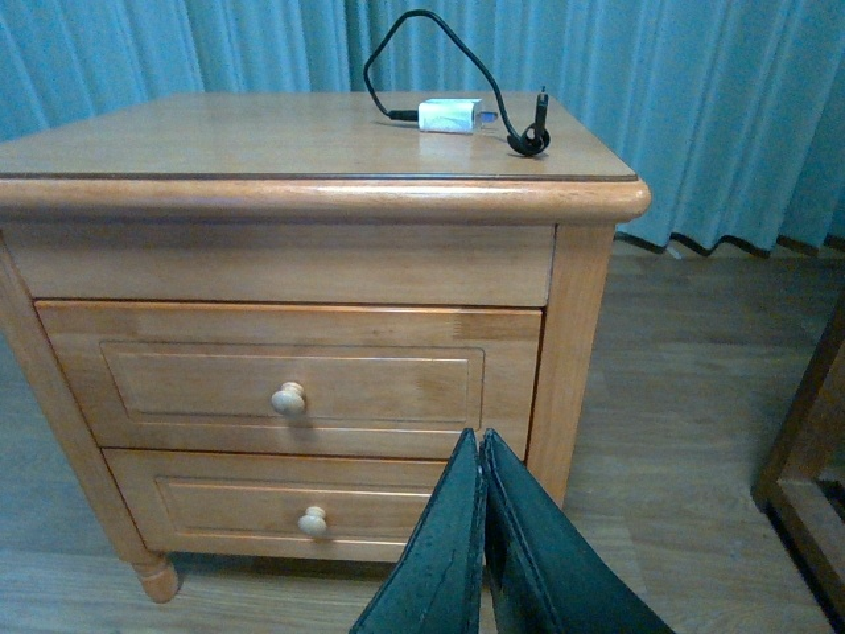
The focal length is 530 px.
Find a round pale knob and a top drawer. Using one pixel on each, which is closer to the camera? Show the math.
Round pale knob: pixel (288, 402), depth ≈ 39.0 cm
Top drawer: pixel (417, 264), depth ≈ 35.0 cm
Compare the depths: 35.0 < 39.0
Closer to the camera: top drawer
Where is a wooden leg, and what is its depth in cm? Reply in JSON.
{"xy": [160, 580], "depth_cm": 57.1}
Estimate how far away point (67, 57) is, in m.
1.163
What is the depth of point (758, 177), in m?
1.314
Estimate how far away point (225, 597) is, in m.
0.596
